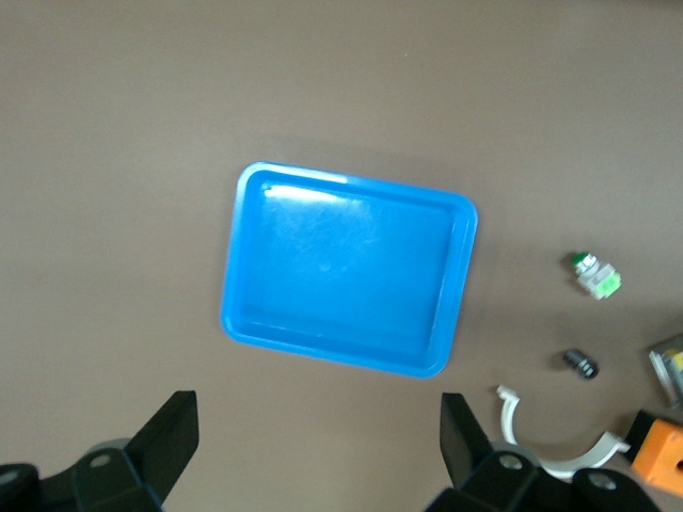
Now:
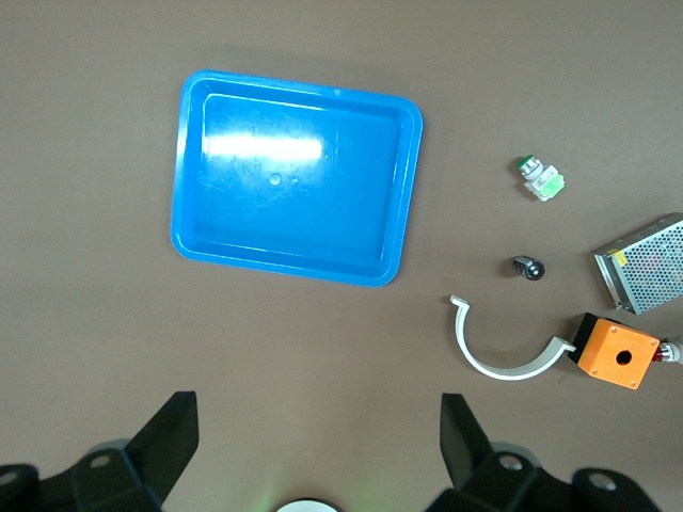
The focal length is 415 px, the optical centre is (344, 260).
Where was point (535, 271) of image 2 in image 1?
[590, 372]
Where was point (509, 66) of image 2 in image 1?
[566, 163]
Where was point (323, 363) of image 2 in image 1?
[366, 448]
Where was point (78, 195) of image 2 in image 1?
[131, 273]
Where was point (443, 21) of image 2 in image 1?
[500, 118]
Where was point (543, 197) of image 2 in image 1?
[599, 295]
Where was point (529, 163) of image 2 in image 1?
[585, 261]
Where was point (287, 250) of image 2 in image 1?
[334, 335]
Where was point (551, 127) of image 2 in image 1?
[607, 224]
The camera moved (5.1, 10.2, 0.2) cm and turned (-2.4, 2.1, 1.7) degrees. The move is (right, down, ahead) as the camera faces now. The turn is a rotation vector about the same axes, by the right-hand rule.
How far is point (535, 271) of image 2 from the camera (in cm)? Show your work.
Same point in image 1: (590, 372)
Lens distortion: small
Corrected for the turn = (590, 372) rotated by (2.4, -2.1, -1.7) degrees = (570, 345)
Disparity in y = 345 − 271 = 74 px
Pixels from centre = 345 − 260 = 85 px
Depth = (focal length × move down − pixels from centre × move ahead) ÷ disparity = (415 × 10.2 − 85 × 0.2) ÷ 74 = (4233 − 17) ÷ 74 = 4216 ÷ 74 = 57.0 cm
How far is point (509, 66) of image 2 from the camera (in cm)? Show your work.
Same point in image 1: (566, 163)
Lens distortion: small
Corrected for the turn = (566, 163) rotated by (2.4, -2.1, -1.7) degrees = (546, 140)
Disparity in y = 140 − 66 = 74 px
Pixels from centre = 140 − 260 = -120 px
Depth = (focal length × move down − pixels from centre × move ahead) ÷ disparity = (415 × 10.2 − (-120) × 0.2) ÷ 74 = (4233 − (-24)) ÷ 74 = 4257 ÷ 74 = 57.5 cm
